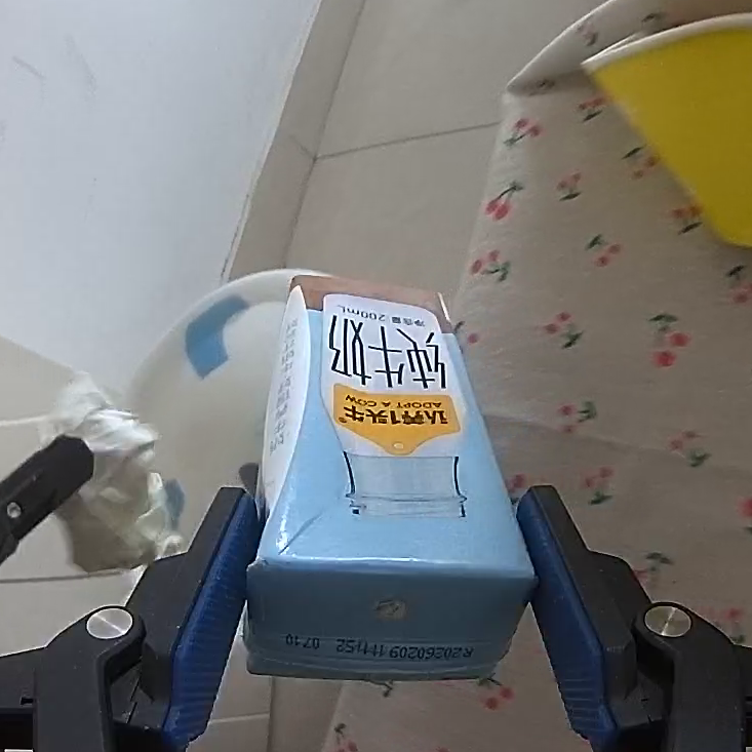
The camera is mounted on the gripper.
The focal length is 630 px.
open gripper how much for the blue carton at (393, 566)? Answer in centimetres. 4.7 centimetres
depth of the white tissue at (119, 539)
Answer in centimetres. 19.8 centimetres
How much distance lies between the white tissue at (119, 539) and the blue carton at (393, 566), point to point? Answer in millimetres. 145 millimetres
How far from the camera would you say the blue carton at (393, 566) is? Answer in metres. 0.094 metres
